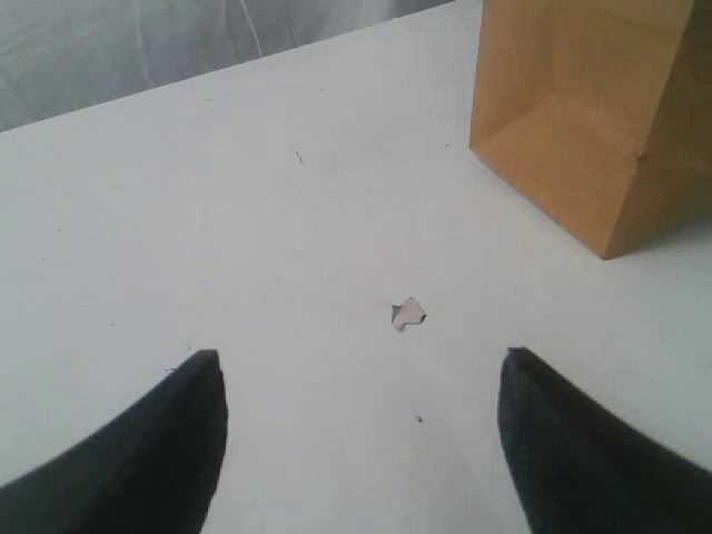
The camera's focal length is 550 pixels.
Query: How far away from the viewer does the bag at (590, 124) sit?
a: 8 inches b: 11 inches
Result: b: 11 inches
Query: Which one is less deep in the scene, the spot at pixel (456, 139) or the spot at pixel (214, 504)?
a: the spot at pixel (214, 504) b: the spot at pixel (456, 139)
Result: a: the spot at pixel (214, 504)
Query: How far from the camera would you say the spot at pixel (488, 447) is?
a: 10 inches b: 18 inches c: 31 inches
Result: a: 10 inches
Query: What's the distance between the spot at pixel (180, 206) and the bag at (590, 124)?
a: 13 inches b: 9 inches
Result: a: 13 inches
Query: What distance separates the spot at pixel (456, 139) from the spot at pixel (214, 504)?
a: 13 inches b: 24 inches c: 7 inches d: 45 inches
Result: a: 13 inches
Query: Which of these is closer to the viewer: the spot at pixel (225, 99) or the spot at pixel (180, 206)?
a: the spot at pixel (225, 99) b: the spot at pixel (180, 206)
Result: b: the spot at pixel (180, 206)
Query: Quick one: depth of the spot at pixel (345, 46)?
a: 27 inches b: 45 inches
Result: a: 27 inches
